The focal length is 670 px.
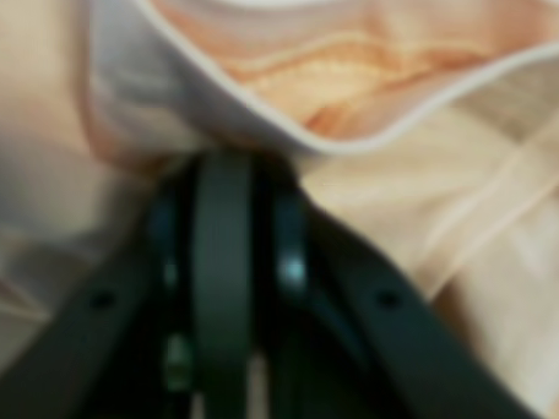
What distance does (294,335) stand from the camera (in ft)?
0.290

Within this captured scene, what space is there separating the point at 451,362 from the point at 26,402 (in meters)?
0.043

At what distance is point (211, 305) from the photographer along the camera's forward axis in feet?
0.283

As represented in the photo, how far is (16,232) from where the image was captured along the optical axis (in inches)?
4.41

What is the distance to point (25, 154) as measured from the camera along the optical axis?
0.344ft

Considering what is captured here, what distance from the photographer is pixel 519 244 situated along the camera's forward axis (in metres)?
0.132

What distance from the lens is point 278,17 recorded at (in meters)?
0.107

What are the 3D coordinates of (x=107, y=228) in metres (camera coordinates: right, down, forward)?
(-0.029, 0.003, 0.112)

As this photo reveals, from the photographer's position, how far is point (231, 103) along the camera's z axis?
0.338ft

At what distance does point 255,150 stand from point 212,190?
1.7 centimetres

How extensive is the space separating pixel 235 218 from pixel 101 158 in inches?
1.27

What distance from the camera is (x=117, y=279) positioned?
8.3cm

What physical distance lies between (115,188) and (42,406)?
54 mm

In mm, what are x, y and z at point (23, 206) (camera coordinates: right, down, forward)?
(-42, 0, 109)

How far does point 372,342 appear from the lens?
7.4 centimetres

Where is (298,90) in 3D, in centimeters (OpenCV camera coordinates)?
(0.3, -2.0, 11.6)

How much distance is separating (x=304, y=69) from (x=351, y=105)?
0.010 m
